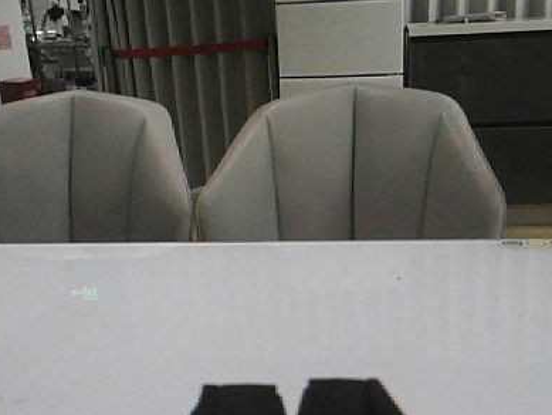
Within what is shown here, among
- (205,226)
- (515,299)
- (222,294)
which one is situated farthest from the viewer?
(205,226)

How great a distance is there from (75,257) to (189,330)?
0.292 metres

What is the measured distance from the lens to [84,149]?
1196 millimetres

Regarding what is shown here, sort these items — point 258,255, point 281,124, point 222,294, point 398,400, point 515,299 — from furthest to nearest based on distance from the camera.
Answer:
point 281,124
point 258,255
point 222,294
point 515,299
point 398,400

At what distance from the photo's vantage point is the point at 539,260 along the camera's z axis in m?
0.774

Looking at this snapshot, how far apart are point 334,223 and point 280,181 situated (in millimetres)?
112

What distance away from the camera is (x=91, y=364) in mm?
603

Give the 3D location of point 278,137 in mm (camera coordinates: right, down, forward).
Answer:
(5, -114, 1139)

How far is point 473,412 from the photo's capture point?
49.2 cm

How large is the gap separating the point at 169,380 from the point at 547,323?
0.340 meters

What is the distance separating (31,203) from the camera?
119.3 cm

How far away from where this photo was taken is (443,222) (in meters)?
1.042

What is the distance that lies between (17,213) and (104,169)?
167 millimetres

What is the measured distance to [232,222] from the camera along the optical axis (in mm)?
1089

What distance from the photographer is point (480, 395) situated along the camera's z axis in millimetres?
515

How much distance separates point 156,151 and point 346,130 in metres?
0.311

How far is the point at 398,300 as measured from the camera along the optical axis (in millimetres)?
694

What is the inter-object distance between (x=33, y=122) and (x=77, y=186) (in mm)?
130

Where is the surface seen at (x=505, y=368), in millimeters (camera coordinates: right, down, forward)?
(184, 129, 550)

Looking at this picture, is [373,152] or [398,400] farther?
[373,152]

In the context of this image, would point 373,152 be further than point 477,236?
Yes

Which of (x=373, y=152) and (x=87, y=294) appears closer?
(x=87, y=294)

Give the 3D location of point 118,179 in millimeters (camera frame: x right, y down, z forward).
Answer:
(-262, -45, 1165)
